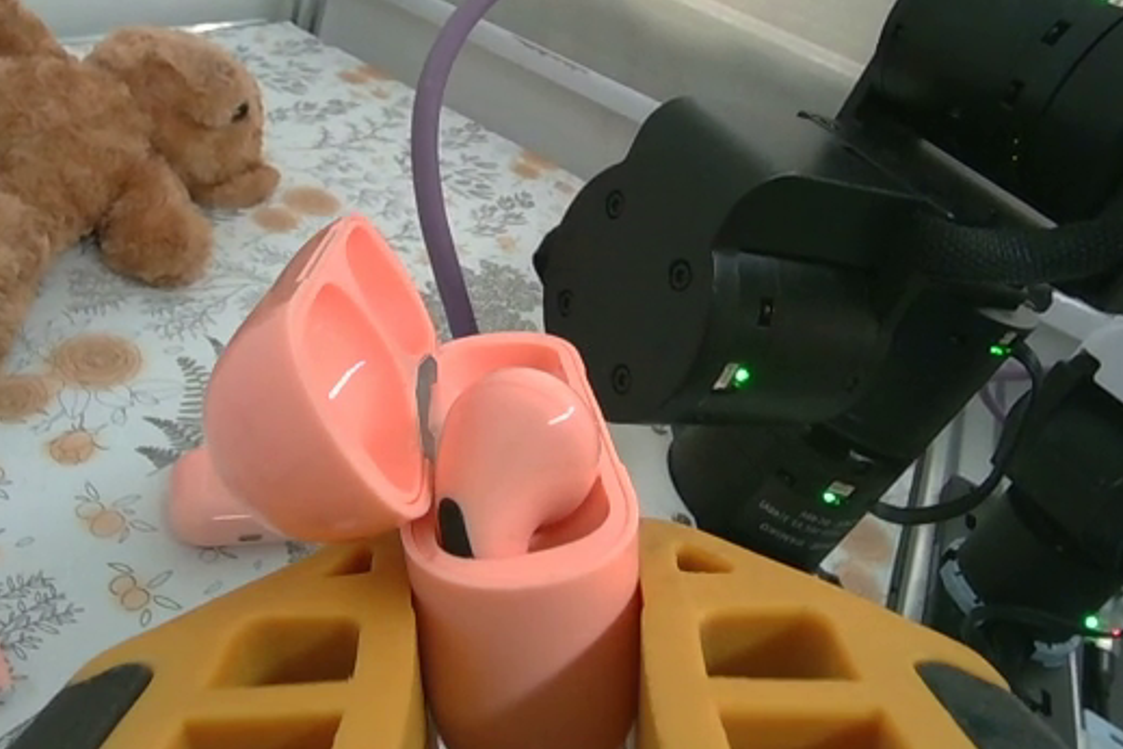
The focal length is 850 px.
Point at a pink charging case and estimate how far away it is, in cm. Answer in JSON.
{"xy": [531, 635], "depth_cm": 6.8}
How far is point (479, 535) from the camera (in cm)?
7.2
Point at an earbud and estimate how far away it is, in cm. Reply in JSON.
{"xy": [520, 436], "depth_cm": 7.3}
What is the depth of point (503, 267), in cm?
59.7
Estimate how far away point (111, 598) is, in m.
0.31
